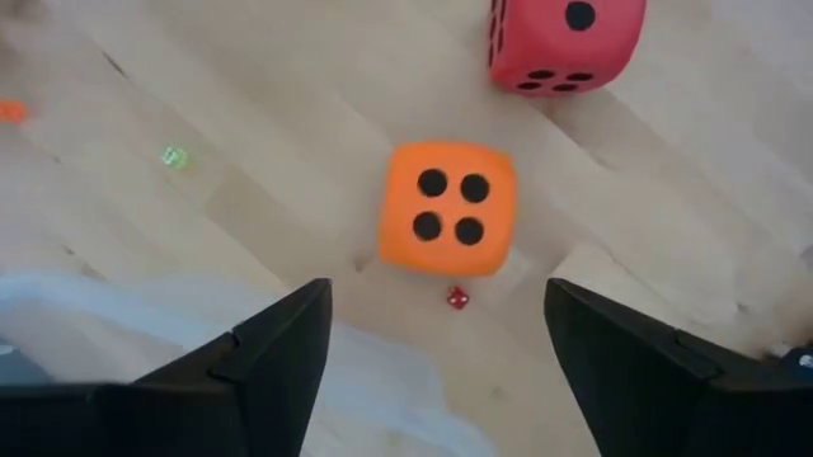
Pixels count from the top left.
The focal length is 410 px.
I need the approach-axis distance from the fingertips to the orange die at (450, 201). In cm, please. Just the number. 14.0
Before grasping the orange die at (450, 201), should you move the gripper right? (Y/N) Y
